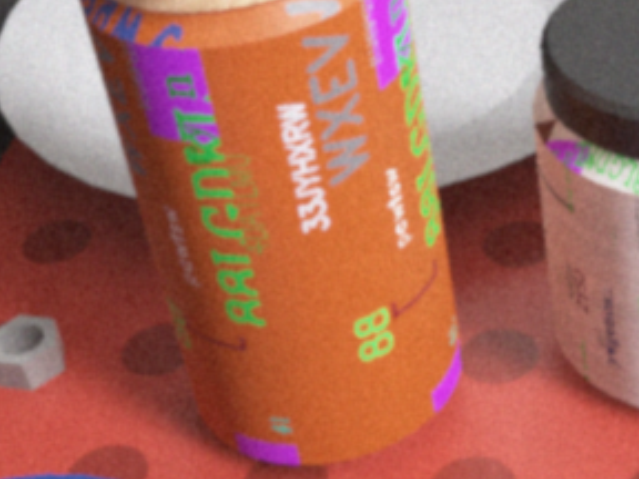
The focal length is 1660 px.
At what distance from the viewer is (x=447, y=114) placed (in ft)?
1.76

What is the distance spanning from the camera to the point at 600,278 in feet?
1.30

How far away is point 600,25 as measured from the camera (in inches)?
15.48

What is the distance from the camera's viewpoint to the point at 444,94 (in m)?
0.55
